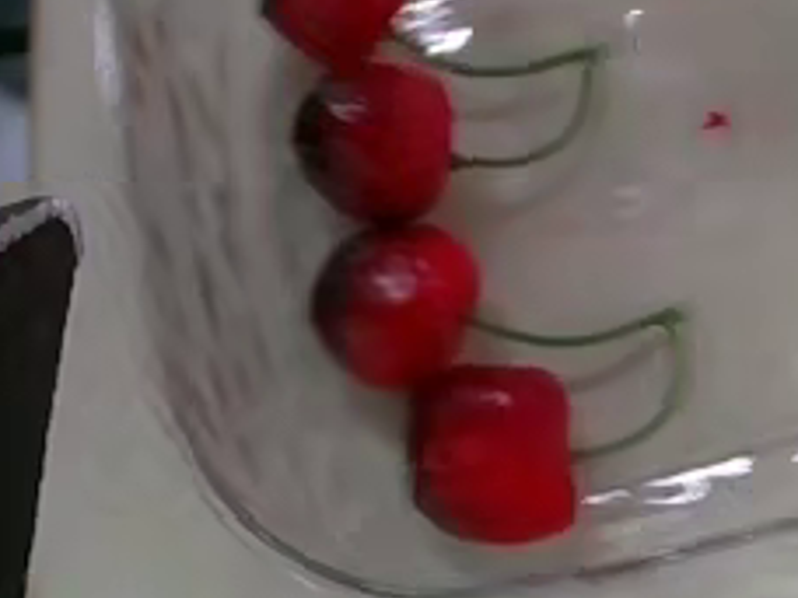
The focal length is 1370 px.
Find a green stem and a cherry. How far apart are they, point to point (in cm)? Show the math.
Green stem: at (670, 319), depth: about 25.2 cm
Cherry: at (397, 292), depth: about 23.9 cm
Gap across the image: about 5.0 cm
Depth gap = 25.2 - 23.9 = 1.3 cm
Distance = sqrt(gap across the image^2 + depth gap^2) = sqrt(5.0^2 + 1.3^2) = 5.2 cm
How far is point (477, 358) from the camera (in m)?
0.256
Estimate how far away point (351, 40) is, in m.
0.260
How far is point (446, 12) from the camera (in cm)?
28.2
